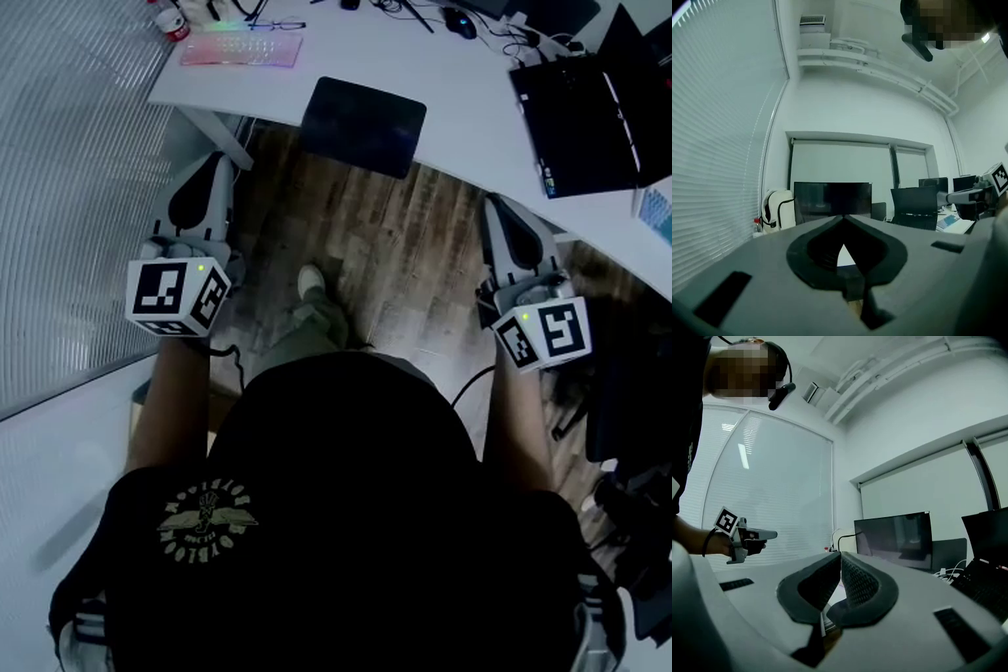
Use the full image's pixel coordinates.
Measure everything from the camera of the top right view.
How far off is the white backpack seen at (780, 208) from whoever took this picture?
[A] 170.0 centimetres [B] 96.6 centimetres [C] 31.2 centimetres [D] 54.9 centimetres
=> [D] 54.9 centimetres
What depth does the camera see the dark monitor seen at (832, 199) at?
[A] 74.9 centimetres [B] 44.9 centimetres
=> [A] 74.9 centimetres
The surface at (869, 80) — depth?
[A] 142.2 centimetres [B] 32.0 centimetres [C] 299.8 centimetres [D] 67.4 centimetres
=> [A] 142.2 centimetres
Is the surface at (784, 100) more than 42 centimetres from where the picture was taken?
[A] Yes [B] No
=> [A] Yes
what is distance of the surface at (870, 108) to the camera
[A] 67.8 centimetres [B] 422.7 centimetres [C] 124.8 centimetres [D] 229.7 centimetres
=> [C] 124.8 centimetres
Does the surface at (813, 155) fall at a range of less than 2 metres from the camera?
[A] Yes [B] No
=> [A] Yes
